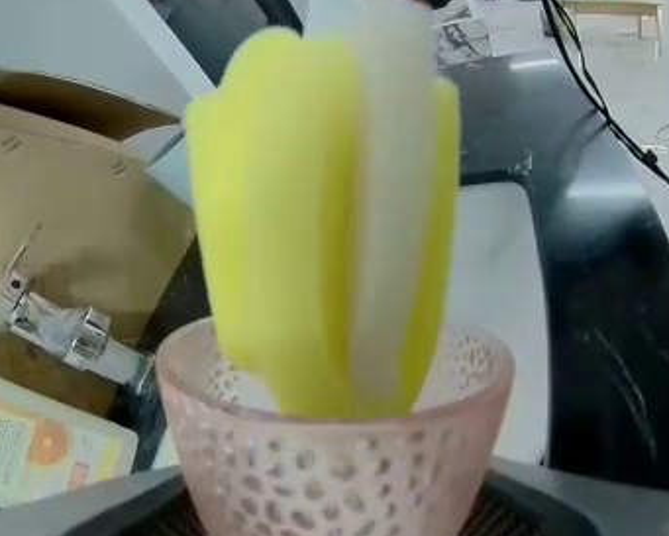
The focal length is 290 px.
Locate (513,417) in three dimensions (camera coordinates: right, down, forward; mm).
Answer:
(97, 76, 133)

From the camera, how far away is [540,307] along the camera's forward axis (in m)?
0.162

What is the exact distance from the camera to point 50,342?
0.178 meters

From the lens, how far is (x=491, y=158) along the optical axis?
25.5 centimetres

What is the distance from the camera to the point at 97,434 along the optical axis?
0.605ft

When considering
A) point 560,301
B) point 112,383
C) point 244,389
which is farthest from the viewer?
point 112,383

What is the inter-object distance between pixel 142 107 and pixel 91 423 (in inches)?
14.54

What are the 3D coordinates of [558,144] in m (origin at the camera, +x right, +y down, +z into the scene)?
(0.201, -0.119, 0.233)

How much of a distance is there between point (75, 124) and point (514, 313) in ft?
1.646

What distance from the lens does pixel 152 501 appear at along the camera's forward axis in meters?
0.044

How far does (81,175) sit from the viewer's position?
0.851ft

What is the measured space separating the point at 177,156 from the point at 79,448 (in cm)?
29.7

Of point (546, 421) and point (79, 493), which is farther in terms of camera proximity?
point (546, 421)

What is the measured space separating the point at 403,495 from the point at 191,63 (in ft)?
3.046

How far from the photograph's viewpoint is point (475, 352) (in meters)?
0.072

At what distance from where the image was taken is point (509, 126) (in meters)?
0.273

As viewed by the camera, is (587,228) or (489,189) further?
(489,189)

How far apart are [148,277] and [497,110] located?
461mm

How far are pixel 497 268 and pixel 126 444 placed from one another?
1.133 feet

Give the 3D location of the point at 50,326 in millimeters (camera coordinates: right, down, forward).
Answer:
(-251, 42, 194)

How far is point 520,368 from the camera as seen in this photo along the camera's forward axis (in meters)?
0.147

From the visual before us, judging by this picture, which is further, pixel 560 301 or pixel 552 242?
pixel 552 242

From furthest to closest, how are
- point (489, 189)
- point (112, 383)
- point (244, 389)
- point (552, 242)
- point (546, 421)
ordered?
1. point (112, 383)
2. point (489, 189)
3. point (552, 242)
4. point (546, 421)
5. point (244, 389)
